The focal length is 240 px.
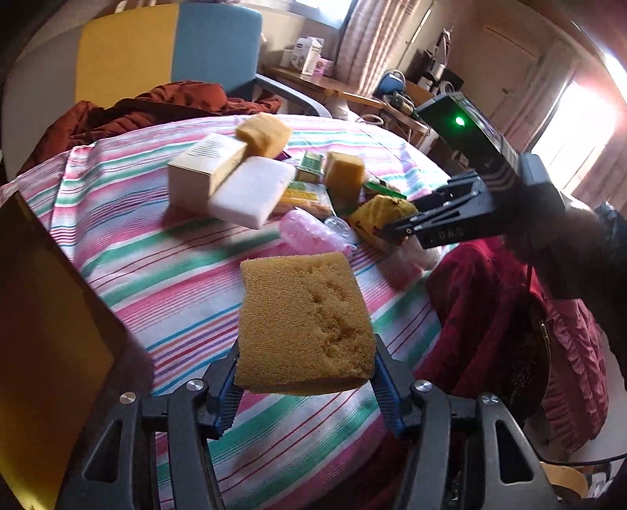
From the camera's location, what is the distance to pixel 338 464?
12.8 centimetres

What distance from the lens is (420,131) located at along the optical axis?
4.813 ft

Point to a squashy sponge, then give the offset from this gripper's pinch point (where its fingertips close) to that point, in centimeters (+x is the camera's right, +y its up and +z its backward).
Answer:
[303, 321], offset (-0.2, 1.4, 2.7)

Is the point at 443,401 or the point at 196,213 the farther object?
the point at 196,213

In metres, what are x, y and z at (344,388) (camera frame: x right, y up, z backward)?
(0.017, -0.052, -0.101)

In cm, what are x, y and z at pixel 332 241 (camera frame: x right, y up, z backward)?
(2.0, 2.8, -20.5)

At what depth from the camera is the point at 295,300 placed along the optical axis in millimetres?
110

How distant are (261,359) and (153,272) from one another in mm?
138

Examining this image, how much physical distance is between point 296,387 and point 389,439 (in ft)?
0.384

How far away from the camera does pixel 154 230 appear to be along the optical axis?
194 millimetres

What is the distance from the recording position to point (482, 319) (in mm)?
192

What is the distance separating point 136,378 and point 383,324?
0.653 ft

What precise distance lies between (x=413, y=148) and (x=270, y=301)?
78.5 centimetres

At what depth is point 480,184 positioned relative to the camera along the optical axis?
174 millimetres

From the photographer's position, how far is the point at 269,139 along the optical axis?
254 millimetres

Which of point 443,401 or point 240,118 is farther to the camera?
point 240,118

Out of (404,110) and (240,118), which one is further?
(404,110)

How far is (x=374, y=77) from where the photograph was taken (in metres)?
1.200
